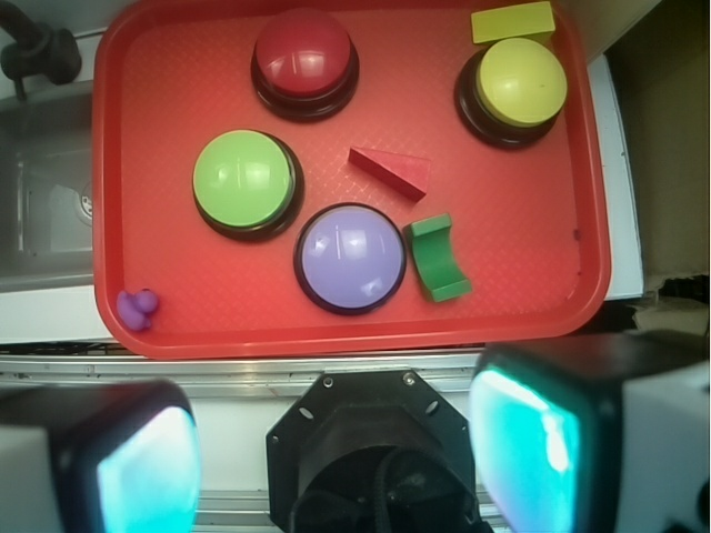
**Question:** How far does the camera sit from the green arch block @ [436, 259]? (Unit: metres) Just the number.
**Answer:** 0.28

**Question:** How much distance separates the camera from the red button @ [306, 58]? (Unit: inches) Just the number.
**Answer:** 11

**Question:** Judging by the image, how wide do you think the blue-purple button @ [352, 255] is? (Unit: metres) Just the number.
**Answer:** 0.08

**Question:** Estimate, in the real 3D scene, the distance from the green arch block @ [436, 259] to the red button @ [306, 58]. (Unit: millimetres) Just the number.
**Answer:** 182

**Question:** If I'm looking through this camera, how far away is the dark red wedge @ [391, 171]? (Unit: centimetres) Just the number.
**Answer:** 27

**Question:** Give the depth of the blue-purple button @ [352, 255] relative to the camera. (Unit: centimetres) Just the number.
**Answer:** 26

